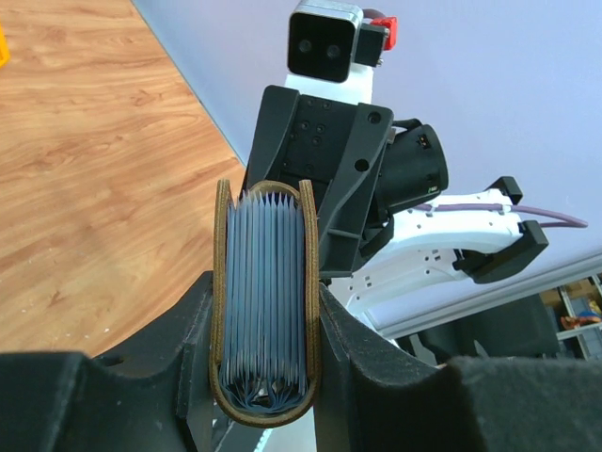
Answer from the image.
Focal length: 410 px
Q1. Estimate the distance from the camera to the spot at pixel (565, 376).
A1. 1.4 inches

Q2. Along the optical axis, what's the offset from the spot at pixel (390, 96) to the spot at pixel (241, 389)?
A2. -27.5 inches

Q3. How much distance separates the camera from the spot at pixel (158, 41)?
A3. 33.0 inches

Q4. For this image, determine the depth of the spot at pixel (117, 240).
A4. 21.5 inches

